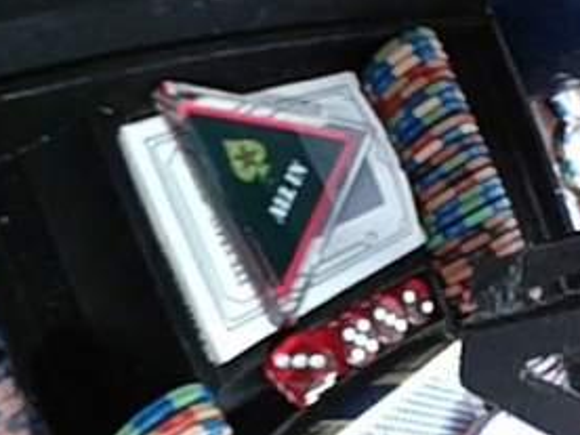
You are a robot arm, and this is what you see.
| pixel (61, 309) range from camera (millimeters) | 173 |
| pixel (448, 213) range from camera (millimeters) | 236 |
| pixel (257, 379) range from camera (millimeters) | 200 |
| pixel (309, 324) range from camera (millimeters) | 207 |
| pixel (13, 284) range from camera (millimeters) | 165 |
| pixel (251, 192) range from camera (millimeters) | 186 |
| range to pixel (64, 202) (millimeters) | 175 |
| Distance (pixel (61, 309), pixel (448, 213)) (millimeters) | 131 |
